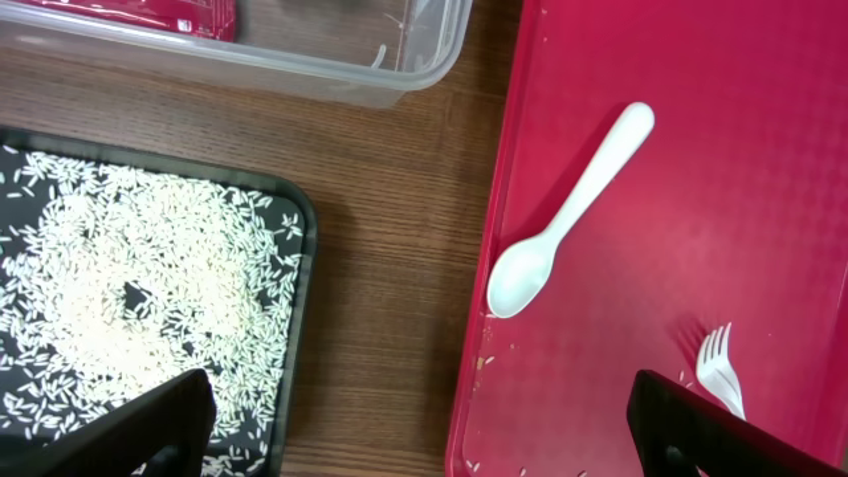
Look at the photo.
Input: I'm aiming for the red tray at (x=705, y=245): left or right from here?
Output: Hmm, right.
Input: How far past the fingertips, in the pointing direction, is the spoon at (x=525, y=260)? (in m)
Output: Something like 0.157 metres.
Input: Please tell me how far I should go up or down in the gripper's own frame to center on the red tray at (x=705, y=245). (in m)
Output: It's 0.059 metres down in the gripper's frame.
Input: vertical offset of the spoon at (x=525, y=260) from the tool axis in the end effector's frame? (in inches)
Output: The gripper should go 2.1 inches down.
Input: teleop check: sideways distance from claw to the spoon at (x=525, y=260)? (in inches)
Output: Around 2.4 inches to the right.
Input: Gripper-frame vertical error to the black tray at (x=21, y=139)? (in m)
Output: The gripper should go 0.024 metres up.
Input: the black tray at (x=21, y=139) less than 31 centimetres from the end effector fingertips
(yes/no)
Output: Yes.
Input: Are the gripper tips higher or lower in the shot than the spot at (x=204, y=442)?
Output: The gripper tips are higher in the shot.
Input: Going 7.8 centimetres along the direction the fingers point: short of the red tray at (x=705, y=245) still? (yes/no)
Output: Yes.
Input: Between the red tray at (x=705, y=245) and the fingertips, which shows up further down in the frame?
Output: In the frame, the fingertips appear further down.
